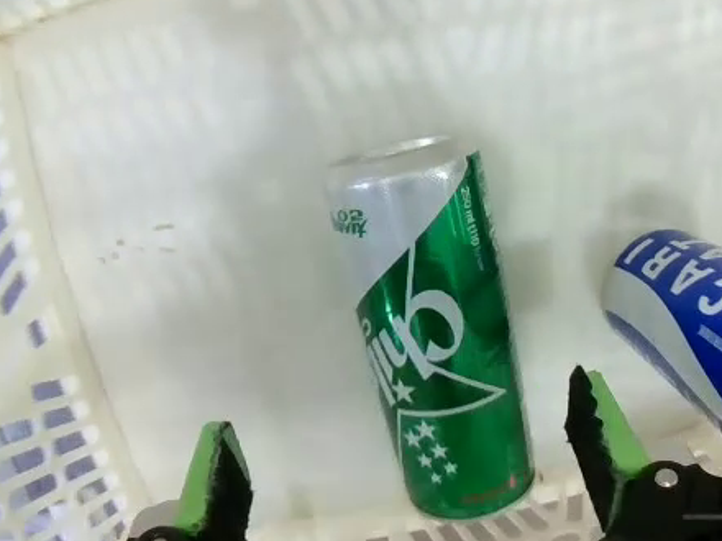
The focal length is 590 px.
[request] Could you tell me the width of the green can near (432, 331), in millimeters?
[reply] The green can near (432, 331): about 48 millimeters.
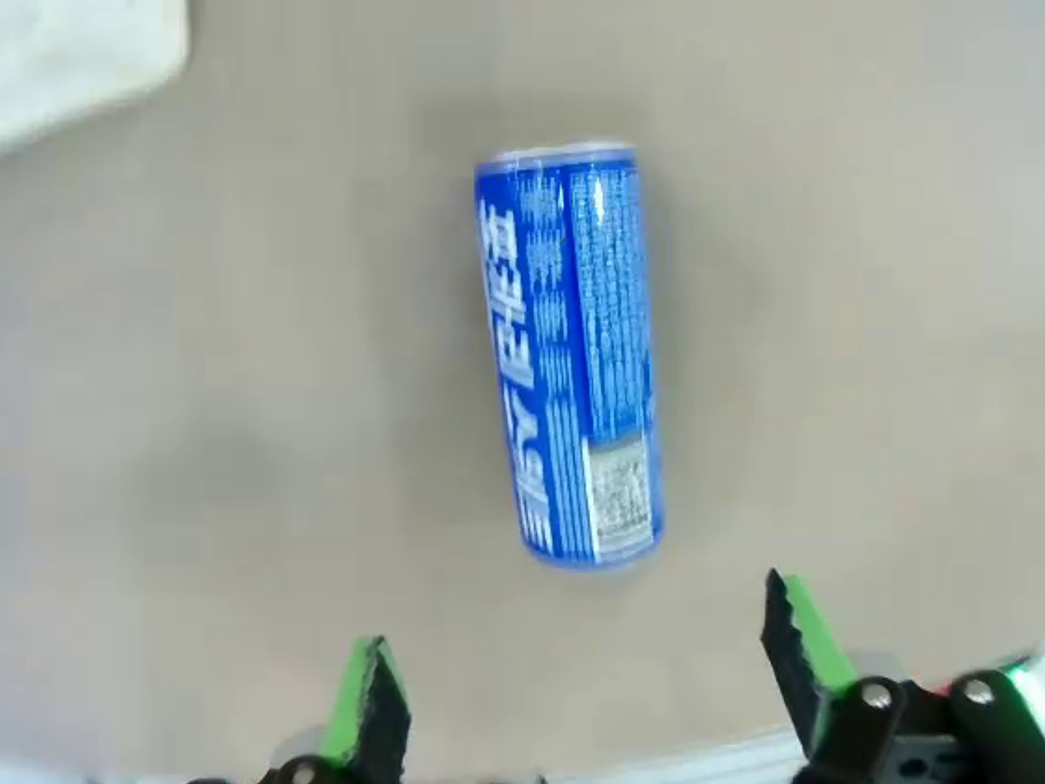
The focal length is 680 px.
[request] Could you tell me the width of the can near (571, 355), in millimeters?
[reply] The can near (571, 355): about 49 millimeters.
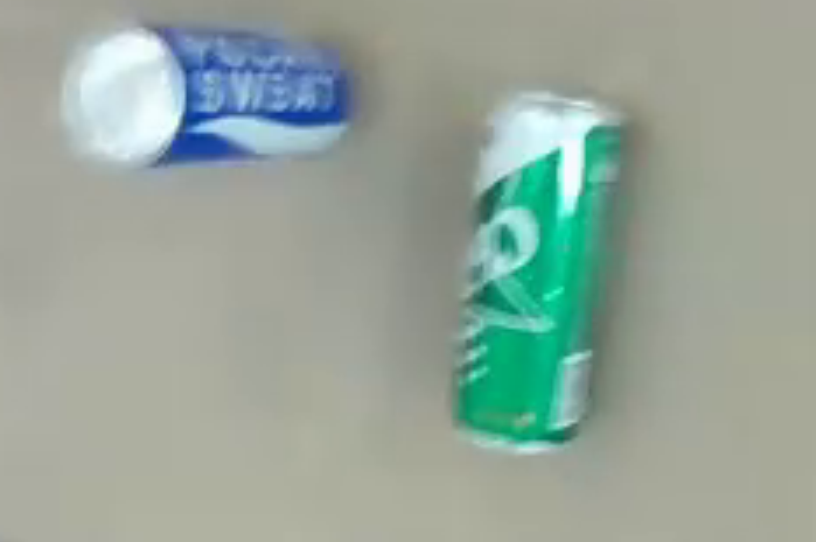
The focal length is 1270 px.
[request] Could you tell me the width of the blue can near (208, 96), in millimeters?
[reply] The blue can near (208, 96): about 48 millimeters.
